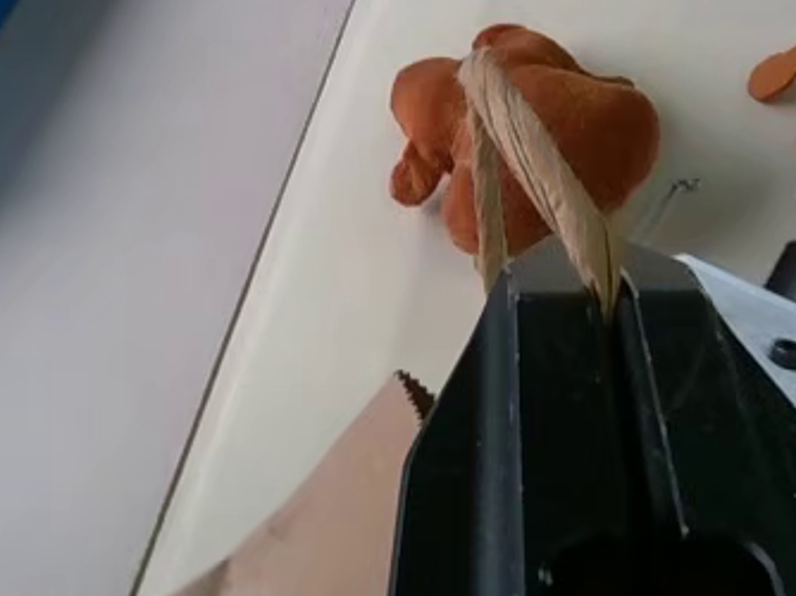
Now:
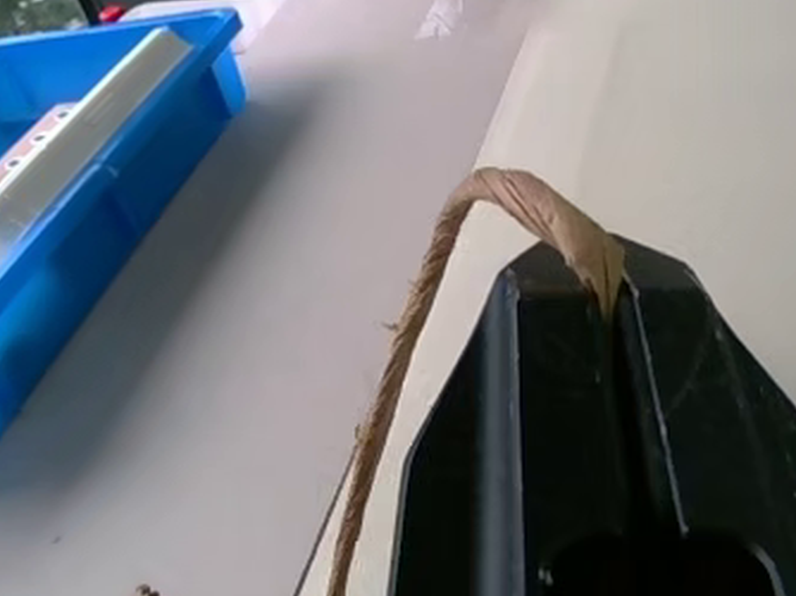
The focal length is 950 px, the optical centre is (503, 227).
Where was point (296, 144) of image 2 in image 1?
out of view
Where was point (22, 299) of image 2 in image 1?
out of view
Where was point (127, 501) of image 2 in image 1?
[47, 235]
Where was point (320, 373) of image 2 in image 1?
[245, 98]
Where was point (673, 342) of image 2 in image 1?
on the gripper
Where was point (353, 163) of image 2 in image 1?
out of view
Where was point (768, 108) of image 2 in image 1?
out of view
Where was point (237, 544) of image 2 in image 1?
[169, 269]
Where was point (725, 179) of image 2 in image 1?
out of view
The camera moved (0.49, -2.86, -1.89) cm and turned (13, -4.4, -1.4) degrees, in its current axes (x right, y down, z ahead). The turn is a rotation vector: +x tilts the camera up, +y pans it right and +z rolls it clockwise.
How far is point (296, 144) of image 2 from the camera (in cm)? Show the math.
Match in image 1: out of view, so can't triangulate
Depth by eye ≈ 55.7 cm
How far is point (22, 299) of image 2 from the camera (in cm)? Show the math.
Match in image 1: out of view, so can't triangulate
Depth by eye ≈ 41.5 cm
